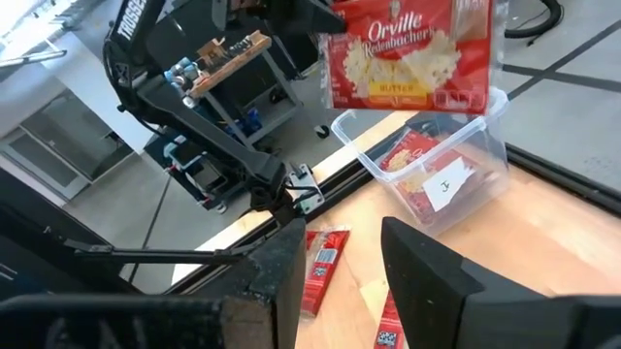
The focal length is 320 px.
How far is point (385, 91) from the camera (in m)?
0.298
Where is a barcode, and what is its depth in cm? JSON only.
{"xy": [326, 256], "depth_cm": 53.6}
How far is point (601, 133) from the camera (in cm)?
140.6
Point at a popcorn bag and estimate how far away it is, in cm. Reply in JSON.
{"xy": [408, 62], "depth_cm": 27.3}
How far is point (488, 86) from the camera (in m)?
0.242
